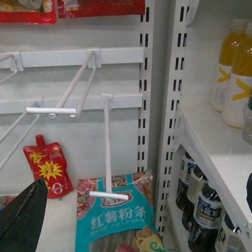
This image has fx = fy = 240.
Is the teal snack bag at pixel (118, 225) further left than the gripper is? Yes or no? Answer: Yes
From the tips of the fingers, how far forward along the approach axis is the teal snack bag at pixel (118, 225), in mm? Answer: 264 mm
